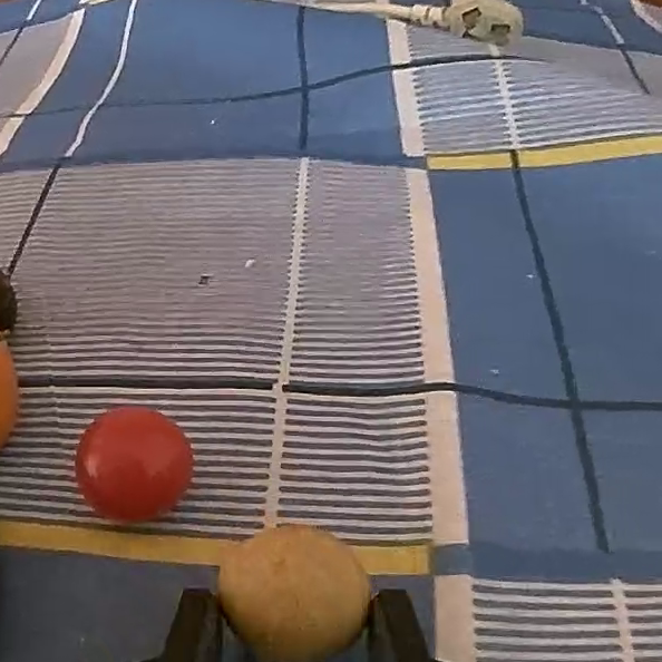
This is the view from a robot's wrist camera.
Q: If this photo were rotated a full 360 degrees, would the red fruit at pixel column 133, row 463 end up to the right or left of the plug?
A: Left.
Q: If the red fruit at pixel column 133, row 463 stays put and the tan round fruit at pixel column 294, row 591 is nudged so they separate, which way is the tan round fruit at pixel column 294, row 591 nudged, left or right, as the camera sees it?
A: Right.
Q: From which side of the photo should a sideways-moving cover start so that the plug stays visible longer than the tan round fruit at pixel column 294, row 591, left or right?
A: Left.
